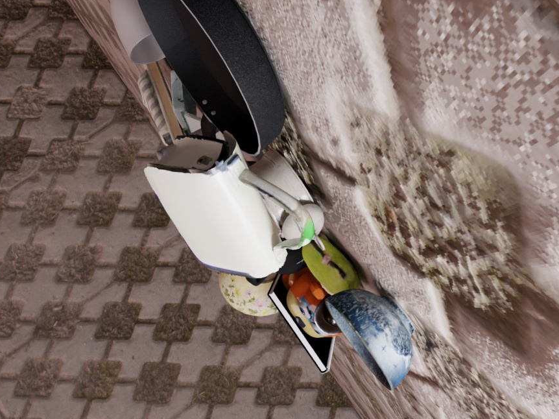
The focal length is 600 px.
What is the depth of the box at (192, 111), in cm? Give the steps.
Endpoints: (170, 72), (223, 140)
Actual size ≈ 14.1 cm
Size in the image = √((223 − 170)² + (140 − 72)²) = 86 px
Depth = focal length × actual size / size in the image = 600 × 14.1 / 86 = 98.4 cm
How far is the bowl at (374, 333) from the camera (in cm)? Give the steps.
Endpoints: (328, 296), (396, 387)
Actual size ≈ 12.1 cm
Size in the image = √((396 − 328)² + (387 − 296)²) = 114 px
Depth = focal length × actual size / size in the image = 600 × 12.1 / 114 = 63.7 cm
